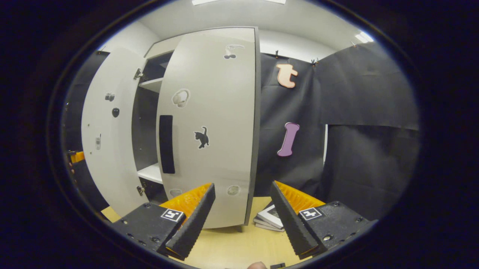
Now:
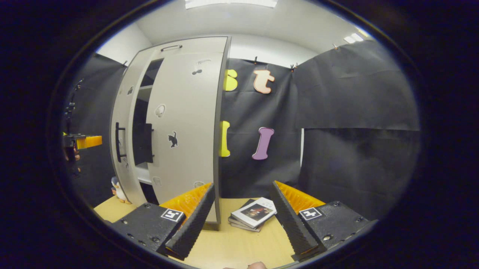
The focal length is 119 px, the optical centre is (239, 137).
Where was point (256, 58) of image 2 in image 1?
[277, 52]
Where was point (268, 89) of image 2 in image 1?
[293, 84]
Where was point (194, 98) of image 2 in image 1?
[228, 87]
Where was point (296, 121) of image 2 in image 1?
[321, 117]
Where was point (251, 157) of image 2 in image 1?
[276, 153]
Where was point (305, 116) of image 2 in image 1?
[330, 111]
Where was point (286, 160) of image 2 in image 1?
[309, 157]
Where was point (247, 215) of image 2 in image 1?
[274, 214]
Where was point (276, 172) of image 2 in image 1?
[300, 170]
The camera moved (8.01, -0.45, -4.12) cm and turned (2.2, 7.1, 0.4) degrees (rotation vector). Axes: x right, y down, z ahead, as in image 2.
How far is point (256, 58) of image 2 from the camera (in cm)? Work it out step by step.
In image 1: (277, 52)
Lens distortion: too large to triangulate
Depth ≈ 94.6 cm
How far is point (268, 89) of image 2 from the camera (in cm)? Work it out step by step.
In image 1: (293, 84)
Lens distortion: too large to triangulate
Depth ≈ 95.6 cm
